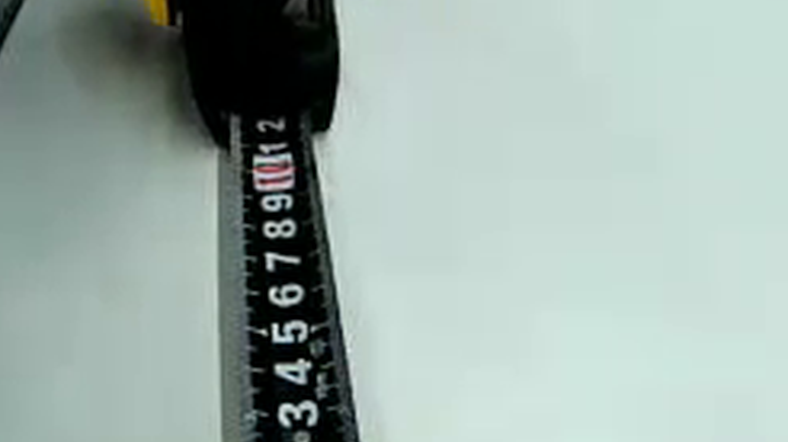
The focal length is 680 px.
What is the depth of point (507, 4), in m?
0.25
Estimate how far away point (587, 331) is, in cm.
15.2
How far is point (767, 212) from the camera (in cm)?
17.4
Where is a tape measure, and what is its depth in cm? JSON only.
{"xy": [299, 433], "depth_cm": 13.0}
